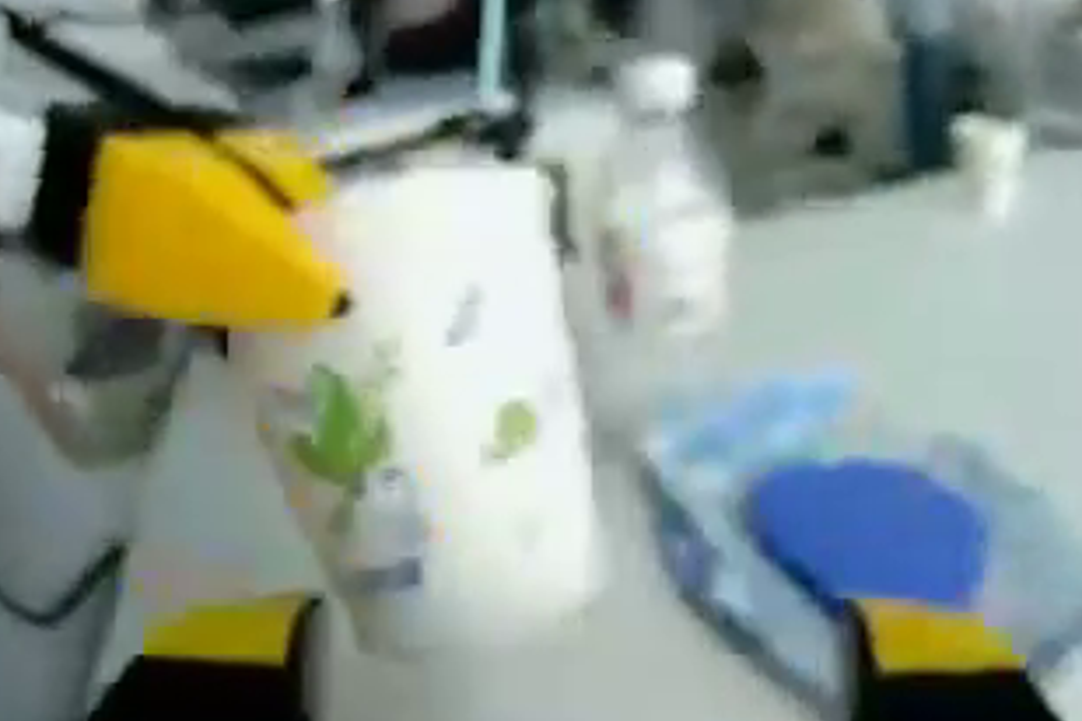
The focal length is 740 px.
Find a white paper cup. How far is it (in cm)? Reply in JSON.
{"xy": [421, 428], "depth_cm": 12.4}
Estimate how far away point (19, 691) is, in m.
0.195
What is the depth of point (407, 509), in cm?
12.6
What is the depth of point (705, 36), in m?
4.643
